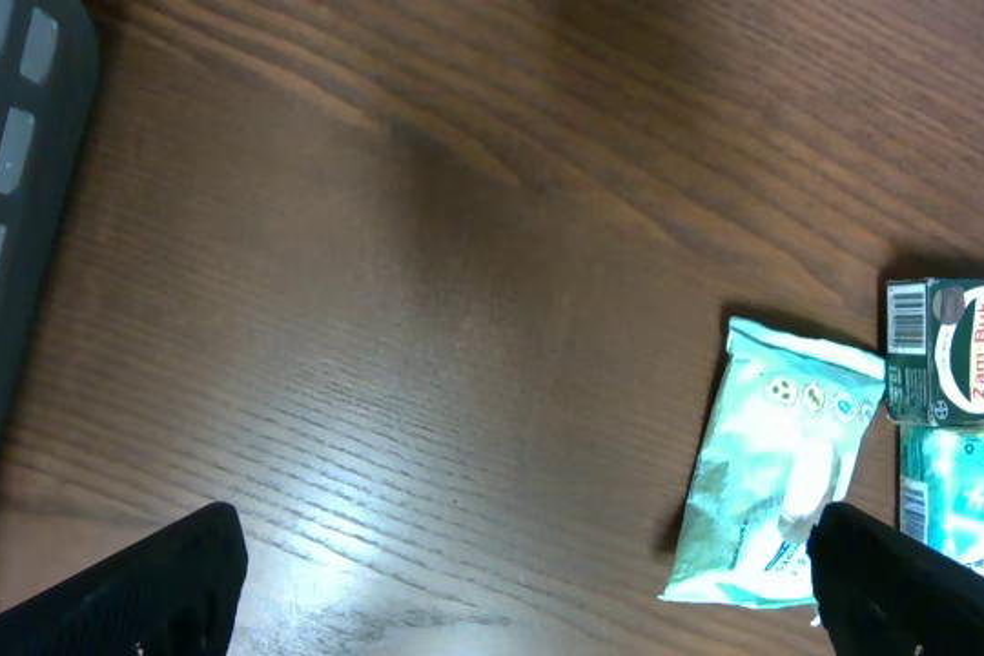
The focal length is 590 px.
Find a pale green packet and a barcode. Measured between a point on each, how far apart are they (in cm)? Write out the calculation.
Pale green packet: at (802, 385), depth ~ 24.4 cm
Barcode: at (904, 294), depth ~ 26.2 cm
Gap across the image ~ 6.7 cm
Depth gap = 26.2 - 24.4 = 1.8 cm
Straight-line distance = sqrt(gap across the image**2 + depth gap**2) = sqrt(6.7**2 + 1.8**2) = 6.9 cm
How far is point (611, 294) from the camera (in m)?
0.261
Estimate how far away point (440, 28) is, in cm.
24.7
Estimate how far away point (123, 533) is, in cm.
24.0
